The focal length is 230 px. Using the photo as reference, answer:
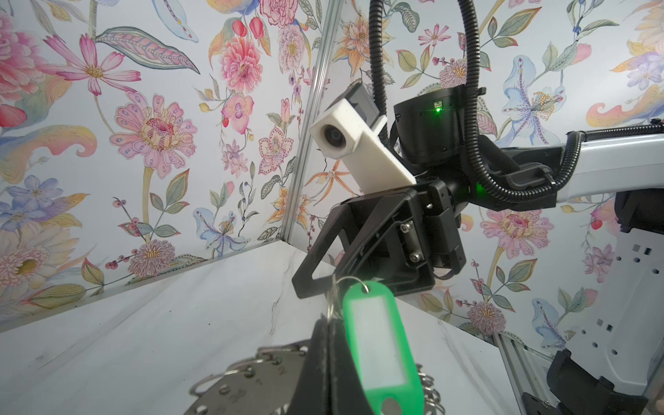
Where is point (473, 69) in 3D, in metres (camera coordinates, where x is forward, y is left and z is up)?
(0.189, -0.119, 0.101)

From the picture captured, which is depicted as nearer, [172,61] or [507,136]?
[172,61]

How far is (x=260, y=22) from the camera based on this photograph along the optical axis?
59.1 cm

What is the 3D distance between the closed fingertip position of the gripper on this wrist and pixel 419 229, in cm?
9.5

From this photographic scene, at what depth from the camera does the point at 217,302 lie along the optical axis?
18.91 inches

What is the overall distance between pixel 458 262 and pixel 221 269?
57.4cm

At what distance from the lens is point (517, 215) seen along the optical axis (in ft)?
2.04

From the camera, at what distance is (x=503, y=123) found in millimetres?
623

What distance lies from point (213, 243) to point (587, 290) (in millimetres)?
964

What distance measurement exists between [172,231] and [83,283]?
0.530 ft

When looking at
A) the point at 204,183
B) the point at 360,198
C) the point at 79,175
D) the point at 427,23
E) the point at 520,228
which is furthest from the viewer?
the point at 427,23

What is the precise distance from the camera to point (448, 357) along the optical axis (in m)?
0.50

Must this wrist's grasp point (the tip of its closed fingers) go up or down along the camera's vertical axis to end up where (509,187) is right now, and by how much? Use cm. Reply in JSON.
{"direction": "up", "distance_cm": 6.3}

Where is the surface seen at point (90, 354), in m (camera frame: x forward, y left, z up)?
(0.323, 0.331, -0.199)

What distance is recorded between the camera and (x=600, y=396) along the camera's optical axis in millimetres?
304

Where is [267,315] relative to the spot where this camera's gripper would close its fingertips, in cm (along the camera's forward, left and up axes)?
(38.9, 12.6, -16.9)

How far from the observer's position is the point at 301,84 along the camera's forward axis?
0.79 meters

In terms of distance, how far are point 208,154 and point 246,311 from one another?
0.35 m

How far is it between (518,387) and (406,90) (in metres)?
0.74

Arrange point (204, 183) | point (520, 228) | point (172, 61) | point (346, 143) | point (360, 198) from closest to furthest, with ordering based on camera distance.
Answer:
point (346, 143) < point (360, 198) < point (172, 61) < point (204, 183) < point (520, 228)

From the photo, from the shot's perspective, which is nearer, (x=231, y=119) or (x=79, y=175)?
(x=79, y=175)

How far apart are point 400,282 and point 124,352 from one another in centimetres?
41.7

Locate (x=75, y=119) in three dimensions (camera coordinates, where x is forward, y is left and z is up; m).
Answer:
(0.356, 0.388, 0.118)

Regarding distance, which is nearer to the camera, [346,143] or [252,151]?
[346,143]

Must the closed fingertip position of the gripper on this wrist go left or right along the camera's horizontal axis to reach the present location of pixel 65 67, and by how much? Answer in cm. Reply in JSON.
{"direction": "left", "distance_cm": 37.7}

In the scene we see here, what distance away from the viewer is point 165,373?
325 mm

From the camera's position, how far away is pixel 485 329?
666 mm
